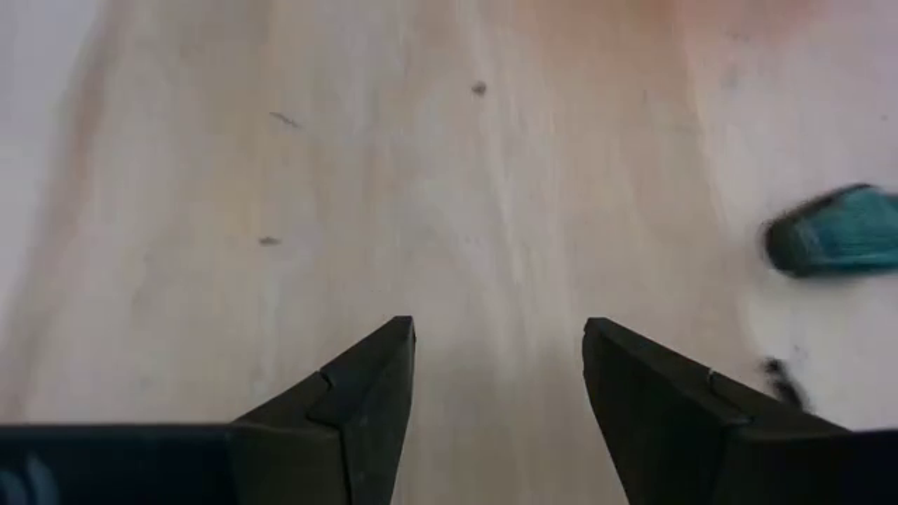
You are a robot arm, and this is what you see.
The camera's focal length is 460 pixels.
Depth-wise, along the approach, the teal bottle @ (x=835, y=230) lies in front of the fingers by 1.7 centimetres.
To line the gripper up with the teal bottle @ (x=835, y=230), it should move 8.9 centimetres to the right and 2.0 centimetres up.
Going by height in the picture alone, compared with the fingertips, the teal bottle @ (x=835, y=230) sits higher.
